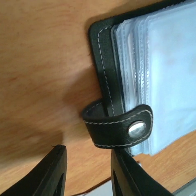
[INFO] the snap at column 137, row 129 lateral side: right
